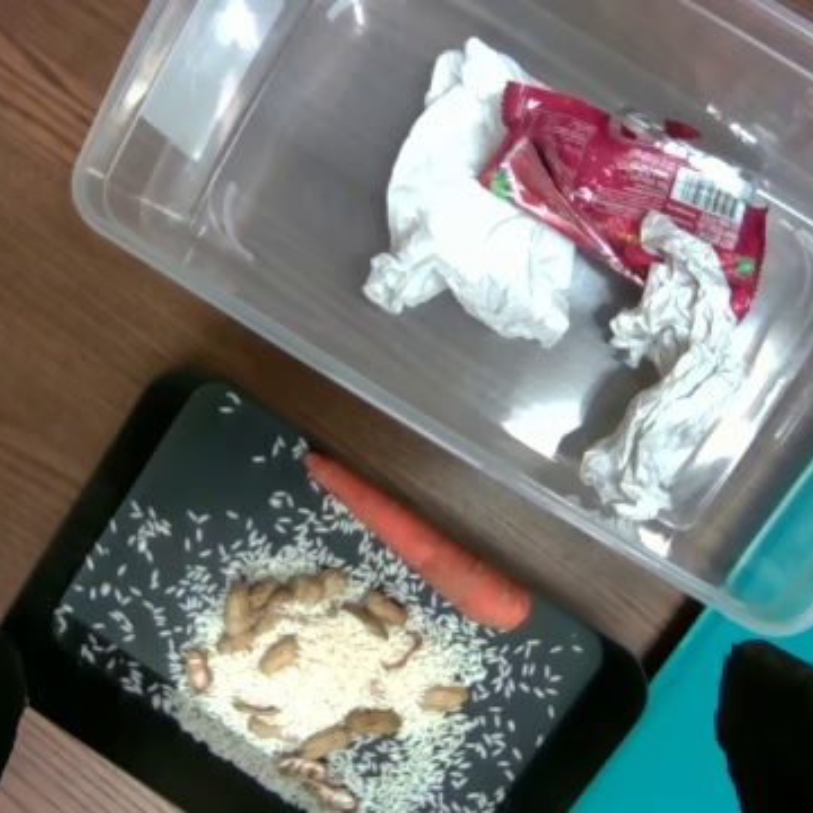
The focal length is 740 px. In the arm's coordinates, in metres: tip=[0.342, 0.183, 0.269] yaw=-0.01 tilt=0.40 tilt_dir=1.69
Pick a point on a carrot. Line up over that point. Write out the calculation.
Carrot: at (488, 597)
Spot straight below the gripper: (399, 446)
Gap right in the picture ≈ 0.044 m
Gap up in the picture ≈ -0.067 m
Picture right, in the arm's axes = (cos(yaw), sin(yaw)) = (cos(-0.01), sin(-0.01)) = (1.000, -0.010)
Picture up, in the arm's axes = (-sin(yaw), cos(yaw)) = (0.010, 1.000)
Move = gap right × picture right + gap up × picture up = 0.044 × (1.000, -0.010) + (-0.067) × (0.010, 1.000) = (0.043, -0.067) m
Goal = tip + move = (0.342, 0.183) + (0.043, -0.067) = (0.385, 0.116) m
Length of the move = √(0.043² + (-0.067)²) = 0.080 m
Already lined up (within 0.02 m)? 0.080 ≥ 0.02, so no
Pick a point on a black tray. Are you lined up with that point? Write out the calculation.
Black tray: at (222, 432)
Spot straight below the gripper: (399, 446)
Gap right in the picture ≈ -0.089 m
Gap up in the picture ≈ 0.006 m
Picture right, in the arm's axes = (cos(yaw), sin(yaw)) = (cos(-0.01), sin(-0.01)) = (1.000, -0.010)
Picture up, in the arm's axes = (-sin(yaw), cos(yaw)) = (0.010, 1.000)
Move = gap right × picture right + gap up × picture up = -0.089 × (1.000, -0.010) + 0.006 × (0.010, 1.000) = (-0.089, 0.007) m
Goal = tip + move = (0.342, 0.183) + (-0.089, 0.007) = (0.253, 0.190) m
Length of the move = √((-0.089)² + 0.007²) = 0.089 m
Lined up (within 0.02 m)? 0.089 ≥ 0.02, so no
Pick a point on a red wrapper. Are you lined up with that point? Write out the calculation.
Red wrapper: at (583, 170)
Spot straight below the gripper: (399, 446)
Gap right in the picture ≈ 0.077 m
Gap up in the picture ≈ 0.124 m
Picture right, in the arm's axes = (cos(yaw), sin(yaw)) = (cos(-0.01), sin(-0.01)) = (1.000, -0.010)
Picture up, in the arm's axes = (-sin(yaw), cos(yaw)) = (0.010, 1.000)
Move = gap right × picture right + gap up × picture up = 0.077 × (1.000, -0.010) + 0.124 × (0.010, 1.000) = (0.078, 0.123) m
Goal = tip + move = (0.342, 0.183) + (0.078, 0.123) = (0.420, 0.306) m
Length of the move = √(0.078² + 0.123²) = 0.146 m
Lined up (within 0.02 m)? 0.146 ≥ 0.02, so no
